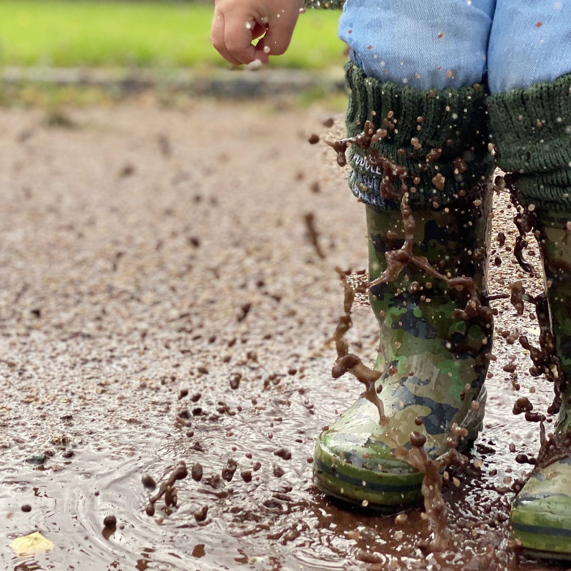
- Quick one: depth of the boot sole near (382, 482)?
- 84.0 cm
- What's the distance to the point at (418, 149) from the camera position?
- 83.6 cm
- I want to know how far the camouflage wellington boot near (416, 291) is from the camera.
- 88.6 cm
- how much farther is the point at (56, 381) compared to the ribbed sock cuff near (434, 132)
- 23.1 cm
- Depth estimate for the yellow leaf near (31, 544), please.
- 80.3 cm
- What is the distance between the camera and the point at (84, 405)?
- 100.5 cm
